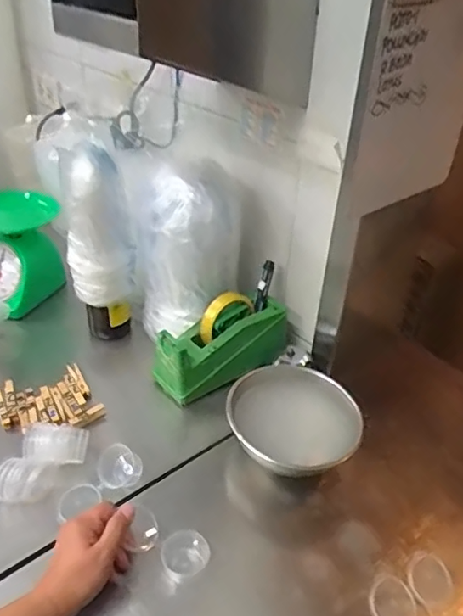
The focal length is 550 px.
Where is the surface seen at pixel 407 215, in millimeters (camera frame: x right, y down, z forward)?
(249, -131, 789)

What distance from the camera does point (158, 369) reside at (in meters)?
0.795

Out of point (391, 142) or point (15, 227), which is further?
point (15, 227)

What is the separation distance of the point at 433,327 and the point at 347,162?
1492 millimetres

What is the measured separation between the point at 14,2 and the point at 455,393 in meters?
1.395

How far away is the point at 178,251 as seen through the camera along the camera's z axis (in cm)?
80.5

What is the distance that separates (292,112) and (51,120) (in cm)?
63.2

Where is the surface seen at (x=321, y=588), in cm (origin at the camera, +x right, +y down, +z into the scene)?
(9.8, 30.4, 58.4)

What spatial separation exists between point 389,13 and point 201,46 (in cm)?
21.1

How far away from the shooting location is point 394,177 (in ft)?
2.330

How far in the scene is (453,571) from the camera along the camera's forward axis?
615mm

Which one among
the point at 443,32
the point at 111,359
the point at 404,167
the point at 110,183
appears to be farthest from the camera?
the point at 111,359

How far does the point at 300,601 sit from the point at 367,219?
0.460m

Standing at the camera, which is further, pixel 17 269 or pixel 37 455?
pixel 17 269

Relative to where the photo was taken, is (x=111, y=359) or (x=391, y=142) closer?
(x=391, y=142)

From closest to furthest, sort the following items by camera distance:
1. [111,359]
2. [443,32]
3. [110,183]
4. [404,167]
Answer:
[443,32] → [404,167] → [110,183] → [111,359]

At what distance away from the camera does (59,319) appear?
963mm

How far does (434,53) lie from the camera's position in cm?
65.3

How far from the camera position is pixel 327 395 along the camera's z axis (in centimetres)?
70.0

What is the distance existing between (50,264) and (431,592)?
80.0 centimetres

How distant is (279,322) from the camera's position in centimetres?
84.0

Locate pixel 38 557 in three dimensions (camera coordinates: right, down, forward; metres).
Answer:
(-0.208, 0.270, 0.580)

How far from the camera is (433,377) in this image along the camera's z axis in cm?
88.7
